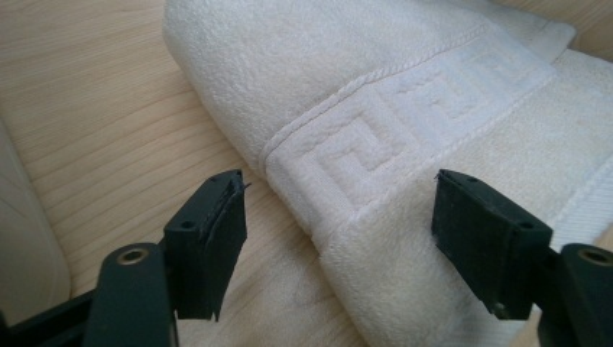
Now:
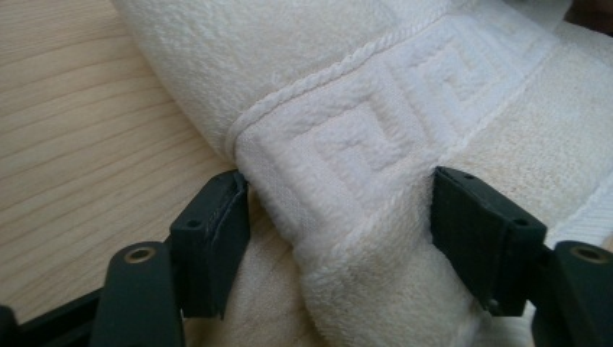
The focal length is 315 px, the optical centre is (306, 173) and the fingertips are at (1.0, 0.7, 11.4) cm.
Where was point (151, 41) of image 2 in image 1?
[208, 98]
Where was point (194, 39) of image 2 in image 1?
[233, 94]
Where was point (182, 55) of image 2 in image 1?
[227, 106]
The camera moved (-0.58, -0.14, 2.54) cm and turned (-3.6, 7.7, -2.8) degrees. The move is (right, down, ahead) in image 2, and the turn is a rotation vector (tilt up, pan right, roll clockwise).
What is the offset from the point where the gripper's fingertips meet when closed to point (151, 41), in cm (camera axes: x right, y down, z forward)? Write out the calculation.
Same point in image 1: (208, 98)
Lens distortion: small, but the parallax is too slight for a reliable depth
Depth ≈ 9.2 cm
Right of the camera = (x - centre x) × depth / focal length = (151 - 306) × 9.2 / 315 = -4.5 cm
Down from the camera = (y - centre y) × depth / focal length = (41 - 173) × 9.2 / 315 = -3.9 cm
Offset = (right, down, depth) - fingertips = (-4.5, -3.9, 9.2) - (1.0, 0.7, 11.4) = (-5.5, -4.6, -2.2) cm
Between the fingers? no
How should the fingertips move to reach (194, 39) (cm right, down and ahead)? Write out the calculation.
Same point in image 1: (233, 94)
Lens distortion: small
With the camera's turn undone = (233, 94) rotated by (3.6, -7.7, 2.8) degrees = (190, 64)
Parallax in y = 64 - 39 = 25 px
Pixels from centre = 64 - 173 = -109 px
Depth = (focal length × move down - pixels from centre × move ahead) / parallax = (315 × (-0.14) - (-109) × 2.54) / 25 = (-44.1 - (-276.86)) / 25 = 232.76 / 25 = 9.3 cm
Right of the camera = (x - centre x) × depth / focal length = (194 - 306) × 9.3 / 315 = -3.3 cm
Down from the camera = (y - centre y) × depth / focal length = (39 - 173) × 9.3 / 315 = -4.0 cm
Offset = (right, down, depth) - fingertips = (-3.3, -4.0, 9.3) - (1.0, 0.7, 11.4) = (-4.3, -4.7, -2.1) cm
Between the fingers? no
